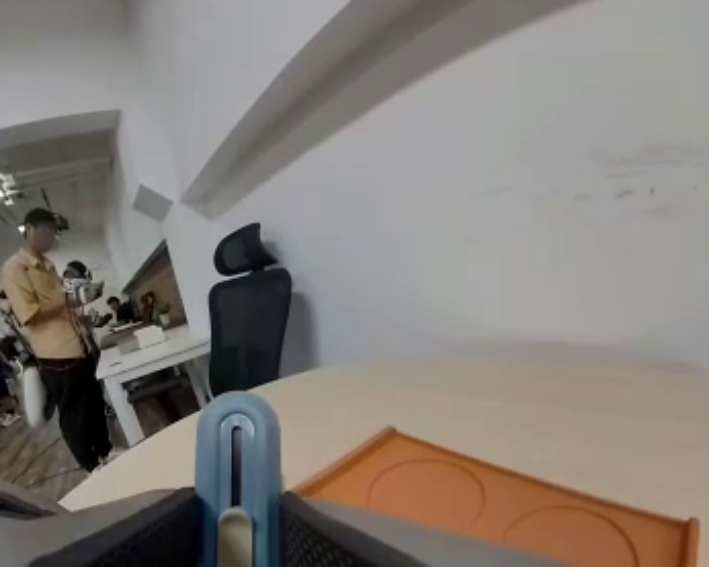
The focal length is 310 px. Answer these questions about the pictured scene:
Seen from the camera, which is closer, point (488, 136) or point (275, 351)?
point (488, 136)

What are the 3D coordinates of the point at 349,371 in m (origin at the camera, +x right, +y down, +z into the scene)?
(-0.006, 0.192, 0.678)

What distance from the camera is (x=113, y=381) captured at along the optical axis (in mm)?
986

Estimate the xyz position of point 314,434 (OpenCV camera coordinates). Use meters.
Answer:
(-0.051, 0.231, 0.440)

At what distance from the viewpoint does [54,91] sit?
101.5 centimetres

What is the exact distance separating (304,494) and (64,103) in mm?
1999

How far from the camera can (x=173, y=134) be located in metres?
1.270

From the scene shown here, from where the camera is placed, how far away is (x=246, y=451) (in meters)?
0.089

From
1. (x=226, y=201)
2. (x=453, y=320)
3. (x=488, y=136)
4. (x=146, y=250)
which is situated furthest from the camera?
(x=146, y=250)

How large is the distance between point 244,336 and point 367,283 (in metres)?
0.562

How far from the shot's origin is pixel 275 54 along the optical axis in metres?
0.710

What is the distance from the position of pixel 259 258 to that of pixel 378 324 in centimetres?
50.7

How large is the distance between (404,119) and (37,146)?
348.7 centimetres

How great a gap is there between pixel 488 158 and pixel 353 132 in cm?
35.6

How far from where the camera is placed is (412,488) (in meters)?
0.210

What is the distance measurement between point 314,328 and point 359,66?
2.730ft

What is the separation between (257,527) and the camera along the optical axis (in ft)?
0.260

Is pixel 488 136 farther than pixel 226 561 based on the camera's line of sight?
Yes

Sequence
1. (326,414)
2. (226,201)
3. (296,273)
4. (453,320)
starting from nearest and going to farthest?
1. (326,414)
2. (453,320)
3. (296,273)
4. (226,201)

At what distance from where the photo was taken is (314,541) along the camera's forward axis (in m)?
0.072

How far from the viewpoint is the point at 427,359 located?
673 mm

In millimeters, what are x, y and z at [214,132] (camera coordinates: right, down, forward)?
(-468, -573, 1010)

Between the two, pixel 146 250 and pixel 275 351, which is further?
pixel 146 250
